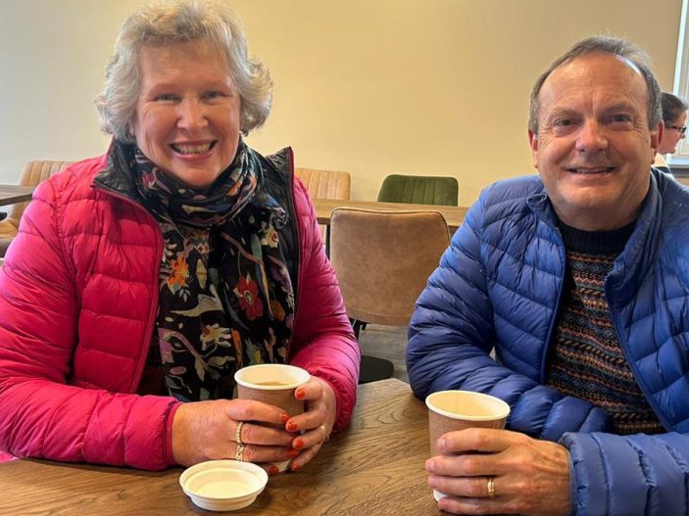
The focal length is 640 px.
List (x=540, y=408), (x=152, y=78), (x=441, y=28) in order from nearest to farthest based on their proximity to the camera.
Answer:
1. (x=540, y=408)
2. (x=152, y=78)
3. (x=441, y=28)

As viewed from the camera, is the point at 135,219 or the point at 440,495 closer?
the point at 440,495

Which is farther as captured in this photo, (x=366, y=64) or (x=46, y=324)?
(x=366, y=64)

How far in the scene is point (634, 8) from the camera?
4089 mm

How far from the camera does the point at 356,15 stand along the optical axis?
4486mm

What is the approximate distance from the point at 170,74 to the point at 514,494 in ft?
2.93

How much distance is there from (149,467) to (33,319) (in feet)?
1.10

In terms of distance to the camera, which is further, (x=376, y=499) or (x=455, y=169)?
(x=455, y=169)

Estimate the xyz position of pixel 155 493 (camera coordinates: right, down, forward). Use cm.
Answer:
(-25, 31, 86)

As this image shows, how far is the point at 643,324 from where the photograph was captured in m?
1.01

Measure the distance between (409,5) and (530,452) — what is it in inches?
162

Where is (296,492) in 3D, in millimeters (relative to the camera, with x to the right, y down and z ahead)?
(-64, 317, 871)

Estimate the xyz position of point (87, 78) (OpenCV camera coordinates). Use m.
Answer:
(-1.92, -1.35, 4.96)

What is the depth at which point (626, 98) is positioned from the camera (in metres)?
1.07

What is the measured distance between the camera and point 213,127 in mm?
1199

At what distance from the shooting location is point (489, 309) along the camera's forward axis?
125 cm

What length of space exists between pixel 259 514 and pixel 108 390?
1.46 ft

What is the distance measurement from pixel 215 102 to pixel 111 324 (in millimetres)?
437

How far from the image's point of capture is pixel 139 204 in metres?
1.13

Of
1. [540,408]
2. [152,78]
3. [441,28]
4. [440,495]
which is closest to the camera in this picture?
[440,495]

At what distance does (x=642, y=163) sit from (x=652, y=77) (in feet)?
0.58

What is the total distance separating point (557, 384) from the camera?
1.17 m

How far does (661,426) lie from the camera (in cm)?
106
